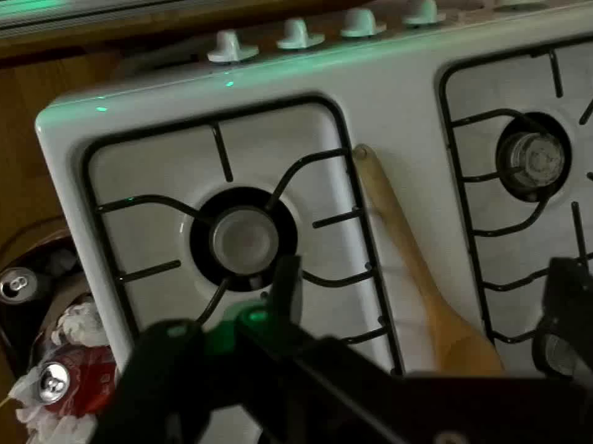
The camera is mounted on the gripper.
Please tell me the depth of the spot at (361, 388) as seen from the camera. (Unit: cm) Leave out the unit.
8.3
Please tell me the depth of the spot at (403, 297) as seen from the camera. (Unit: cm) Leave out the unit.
45.0
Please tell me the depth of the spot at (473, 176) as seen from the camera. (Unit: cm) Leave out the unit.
46.5
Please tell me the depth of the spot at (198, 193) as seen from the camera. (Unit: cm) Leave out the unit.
42.8
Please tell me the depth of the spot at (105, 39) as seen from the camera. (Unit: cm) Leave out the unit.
47.3
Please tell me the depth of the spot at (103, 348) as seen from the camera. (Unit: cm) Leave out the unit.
66.7
